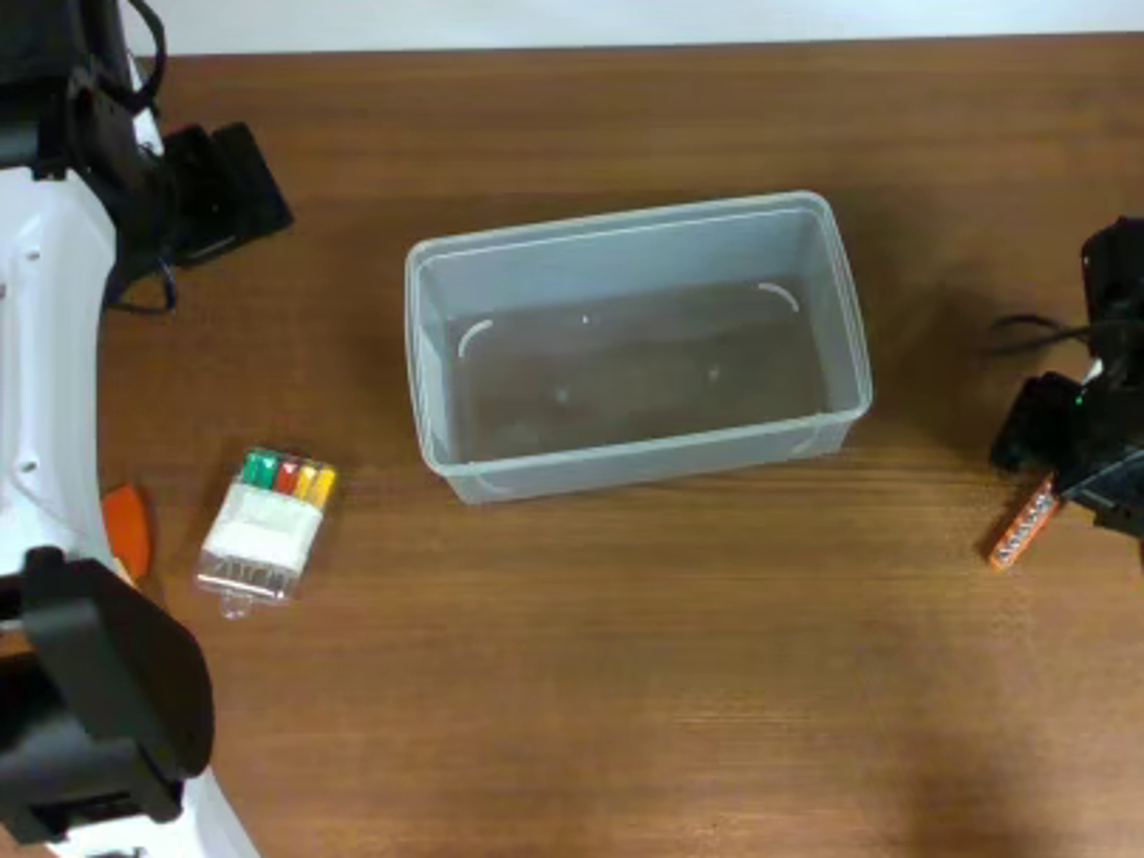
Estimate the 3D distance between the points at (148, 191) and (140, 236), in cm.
3.8
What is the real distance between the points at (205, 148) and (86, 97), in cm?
17.0
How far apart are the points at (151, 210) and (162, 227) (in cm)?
2.6
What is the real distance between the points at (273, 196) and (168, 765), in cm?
36.5
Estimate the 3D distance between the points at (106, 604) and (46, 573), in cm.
2.3
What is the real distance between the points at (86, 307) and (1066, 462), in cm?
57.8
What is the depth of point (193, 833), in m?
0.558
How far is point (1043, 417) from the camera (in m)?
0.840
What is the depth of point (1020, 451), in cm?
83.0
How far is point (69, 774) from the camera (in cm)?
49.6
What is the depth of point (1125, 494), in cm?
82.2
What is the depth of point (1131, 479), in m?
0.826
